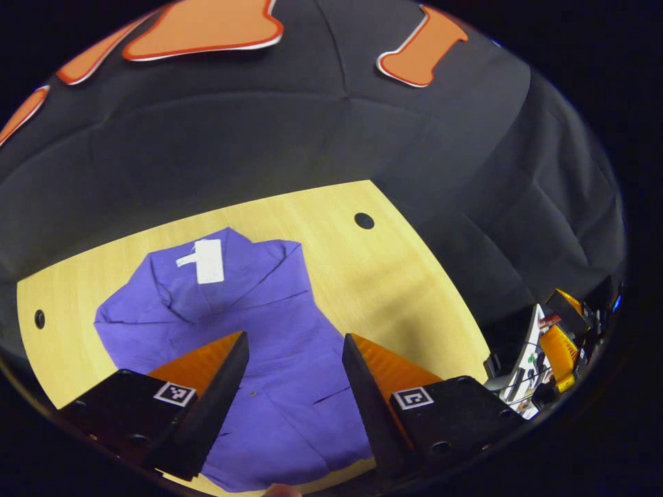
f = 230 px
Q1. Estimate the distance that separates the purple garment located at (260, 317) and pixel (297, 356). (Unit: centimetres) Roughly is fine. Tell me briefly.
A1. The 3D distance between the purple garment located at (260, 317) and pixel (297, 356) comes to 10 cm.

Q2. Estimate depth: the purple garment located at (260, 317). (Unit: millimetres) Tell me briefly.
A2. The camera sees the purple garment located at (260, 317) at a depth of 354 mm.

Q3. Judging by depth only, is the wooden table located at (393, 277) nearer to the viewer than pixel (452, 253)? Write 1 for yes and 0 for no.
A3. 1

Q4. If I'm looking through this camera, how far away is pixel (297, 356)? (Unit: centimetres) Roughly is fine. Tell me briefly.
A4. Along the camera's viewing axis, pixel (297, 356) is 33 cm out.

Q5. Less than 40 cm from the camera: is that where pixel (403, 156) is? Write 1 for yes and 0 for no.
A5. 0

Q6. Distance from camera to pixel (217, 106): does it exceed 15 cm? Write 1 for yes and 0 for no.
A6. 1

